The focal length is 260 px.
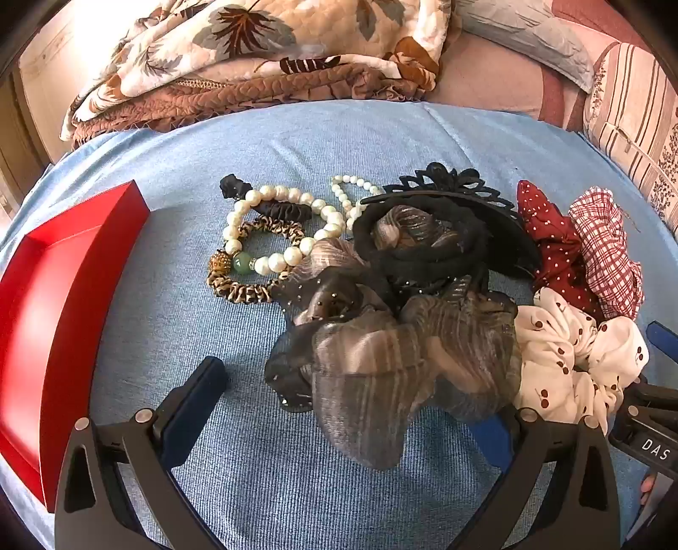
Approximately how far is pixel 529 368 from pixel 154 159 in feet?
1.274

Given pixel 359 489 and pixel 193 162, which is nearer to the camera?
pixel 359 489

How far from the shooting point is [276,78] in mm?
280

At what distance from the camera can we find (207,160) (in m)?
0.216

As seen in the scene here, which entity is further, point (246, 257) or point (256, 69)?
point (256, 69)

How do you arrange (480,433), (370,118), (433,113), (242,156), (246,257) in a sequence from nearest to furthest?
(480,433), (246,257), (242,156), (370,118), (433,113)

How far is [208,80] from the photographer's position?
0.880 feet

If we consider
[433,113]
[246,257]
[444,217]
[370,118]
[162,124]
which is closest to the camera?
[444,217]

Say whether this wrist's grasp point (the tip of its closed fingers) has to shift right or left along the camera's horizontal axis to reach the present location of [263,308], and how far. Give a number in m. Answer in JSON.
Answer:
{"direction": "left", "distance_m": 0.036}

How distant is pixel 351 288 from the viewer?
80mm

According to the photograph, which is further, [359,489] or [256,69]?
[256,69]

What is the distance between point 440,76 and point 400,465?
0.493 metres

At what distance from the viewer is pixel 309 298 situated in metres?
0.084

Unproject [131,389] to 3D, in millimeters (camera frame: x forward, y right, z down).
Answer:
(97, -109, 56)

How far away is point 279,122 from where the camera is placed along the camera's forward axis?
0.845ft

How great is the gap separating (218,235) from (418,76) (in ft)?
1.228

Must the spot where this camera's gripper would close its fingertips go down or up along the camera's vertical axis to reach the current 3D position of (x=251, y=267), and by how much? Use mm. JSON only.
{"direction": "up", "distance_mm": 43}

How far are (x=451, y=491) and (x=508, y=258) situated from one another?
119mm

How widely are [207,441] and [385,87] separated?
449 millimetres

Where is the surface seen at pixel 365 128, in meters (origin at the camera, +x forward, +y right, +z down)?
(0.235, 0.029, -0.161)

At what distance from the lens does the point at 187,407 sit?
0.232ft

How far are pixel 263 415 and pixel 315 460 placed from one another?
2.9 centimetres

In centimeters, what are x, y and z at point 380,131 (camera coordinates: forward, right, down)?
(23.0, 4.4, -15.5)

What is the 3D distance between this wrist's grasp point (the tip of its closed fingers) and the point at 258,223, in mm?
88

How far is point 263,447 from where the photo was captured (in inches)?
3.45

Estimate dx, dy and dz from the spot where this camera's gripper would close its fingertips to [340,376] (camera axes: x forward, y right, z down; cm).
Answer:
(-7.4, 0.1, -1.4)

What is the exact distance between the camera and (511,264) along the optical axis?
0.399 ft
